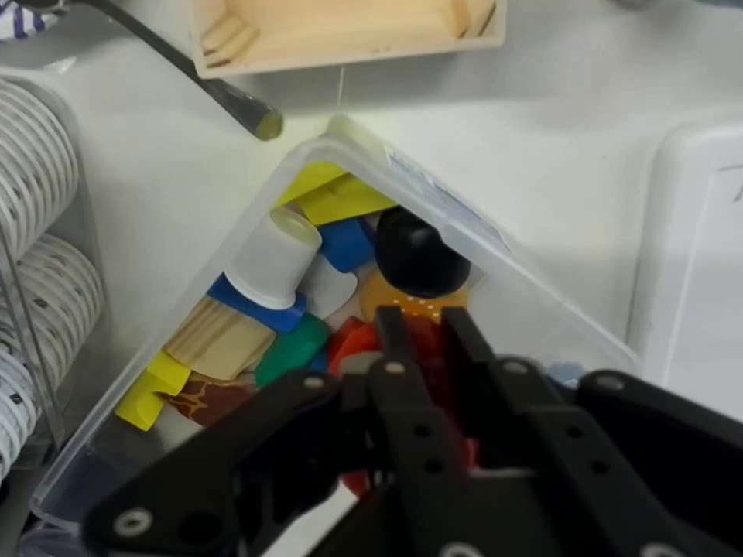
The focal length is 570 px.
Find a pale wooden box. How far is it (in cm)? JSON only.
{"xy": [255, 35], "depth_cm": 28.6}
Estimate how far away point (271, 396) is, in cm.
11.5
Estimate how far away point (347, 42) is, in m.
0.28
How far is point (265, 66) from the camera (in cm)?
28.7
